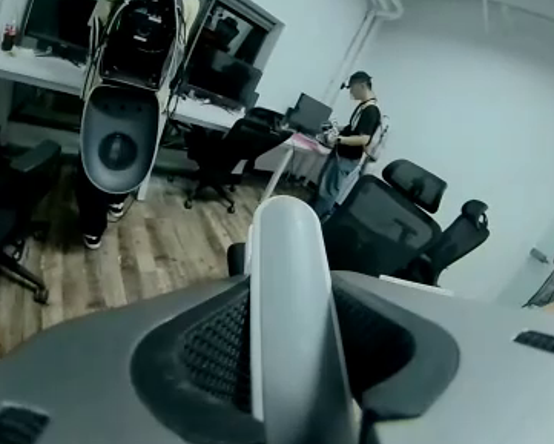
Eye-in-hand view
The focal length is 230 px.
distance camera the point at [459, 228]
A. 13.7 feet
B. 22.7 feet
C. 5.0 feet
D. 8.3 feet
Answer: C.
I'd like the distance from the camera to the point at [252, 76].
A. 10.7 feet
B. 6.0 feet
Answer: B.
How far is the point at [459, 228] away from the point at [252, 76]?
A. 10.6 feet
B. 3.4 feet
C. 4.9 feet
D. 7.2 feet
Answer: D.
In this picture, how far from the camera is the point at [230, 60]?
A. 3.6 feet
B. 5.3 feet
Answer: B.
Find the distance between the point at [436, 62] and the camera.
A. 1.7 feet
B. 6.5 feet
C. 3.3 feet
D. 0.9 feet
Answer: B.
